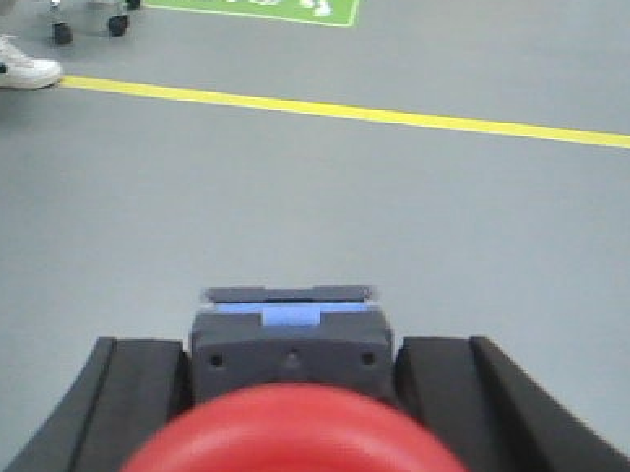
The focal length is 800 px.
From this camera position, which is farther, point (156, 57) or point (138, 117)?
point (156, 57)

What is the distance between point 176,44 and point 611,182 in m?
1.286

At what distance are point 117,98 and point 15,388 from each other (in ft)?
3.140

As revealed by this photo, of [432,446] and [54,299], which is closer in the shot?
[432,446]

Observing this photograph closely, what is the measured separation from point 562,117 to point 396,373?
214.9 cm

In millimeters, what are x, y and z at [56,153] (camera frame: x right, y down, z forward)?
(-634, -203, 1945)

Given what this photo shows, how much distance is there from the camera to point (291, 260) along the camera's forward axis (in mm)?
1686

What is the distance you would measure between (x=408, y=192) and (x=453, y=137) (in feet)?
0.885

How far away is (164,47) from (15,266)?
958 millimetres

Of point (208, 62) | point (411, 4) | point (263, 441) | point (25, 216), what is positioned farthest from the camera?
point (411, 4)

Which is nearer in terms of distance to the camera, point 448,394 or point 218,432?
point 218,432

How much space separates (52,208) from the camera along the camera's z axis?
1.789 m

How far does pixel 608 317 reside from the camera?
5.253 feet

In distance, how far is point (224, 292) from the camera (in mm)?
120

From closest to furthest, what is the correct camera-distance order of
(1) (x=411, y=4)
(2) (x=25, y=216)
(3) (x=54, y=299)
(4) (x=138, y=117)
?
(3) (x=54, y=299)
(2) (x=25, y=216)
(4) (x=138, y=117)
(1) (x=411, y=4)

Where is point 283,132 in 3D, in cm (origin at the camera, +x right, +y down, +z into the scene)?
(-8.1, -26.6, 204.0)

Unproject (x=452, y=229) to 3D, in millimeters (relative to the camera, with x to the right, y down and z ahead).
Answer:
(302, -15, 1779)

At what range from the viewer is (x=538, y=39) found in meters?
2.463

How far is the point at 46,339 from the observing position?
1509mm

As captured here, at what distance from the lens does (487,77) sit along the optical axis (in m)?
2.284

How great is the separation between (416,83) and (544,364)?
99.6 centimetres

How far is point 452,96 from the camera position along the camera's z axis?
219.5 centimetres

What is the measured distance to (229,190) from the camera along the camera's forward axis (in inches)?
72.99
